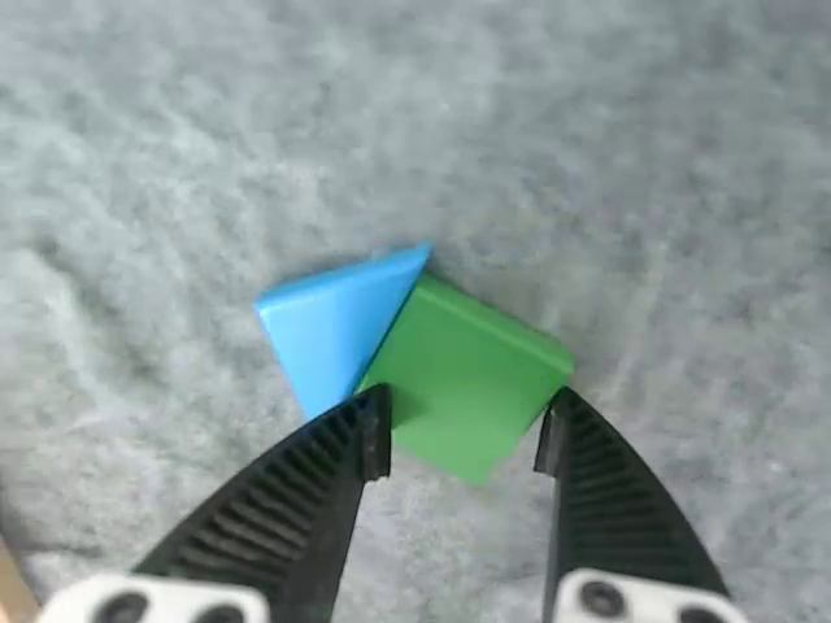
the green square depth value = 114 mm
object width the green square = 33 mm
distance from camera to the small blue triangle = 113 mm
